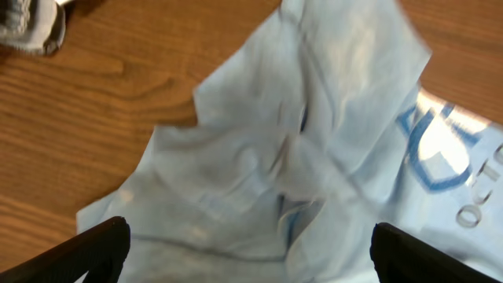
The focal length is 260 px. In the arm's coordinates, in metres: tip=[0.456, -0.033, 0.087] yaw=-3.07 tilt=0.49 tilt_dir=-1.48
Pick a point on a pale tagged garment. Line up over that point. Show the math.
Pale tagged garment: at (254, 199)
Going straight down, the gripper lands at: (251, 193)
Error right in the picture ≈ 0.002 m
Error up in the picture ≈ -0.005 m
Picture right, in the arm's axes = (cos(yaw), sin(yaw)) = (cos(-3.07), sin(-3.07)) = (-0.997, -0.072)
Picture up, in the arm's axes = (-sin(yaw), cos(yaw)) = (0.072, -0.997)
Move = error right * picture right + error up * picture up = 0.002 * (-0.997, -0.072) + (-0.005) * (0.072, -0.997) = (-0.002, 0.005) m
Goal = tip + move = (0.456, -0.033) + (-0.002, 0.005) = (0.454, -0.028) m
Length of the move = sqrt((-0.002)^2 + 0.005^2) = 0.005 m
Lined up to begin with (within 0.02 m)? 0.005 < 0.02, so yes
